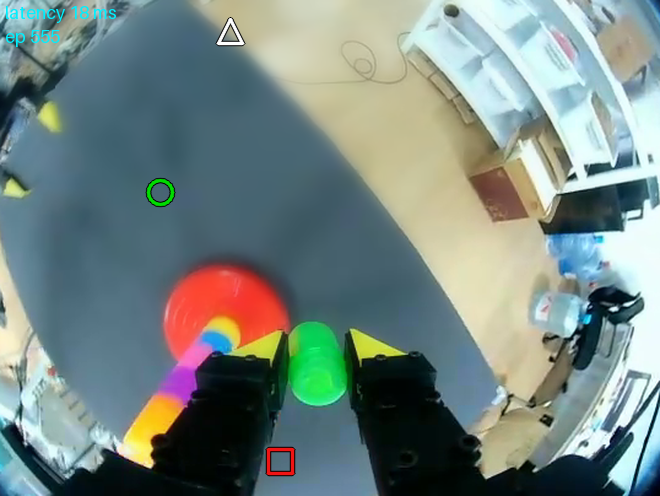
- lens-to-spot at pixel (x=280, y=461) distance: 34.0 cm
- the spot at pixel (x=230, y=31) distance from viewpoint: 96.0 cm
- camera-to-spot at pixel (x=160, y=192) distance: 29.6 cm
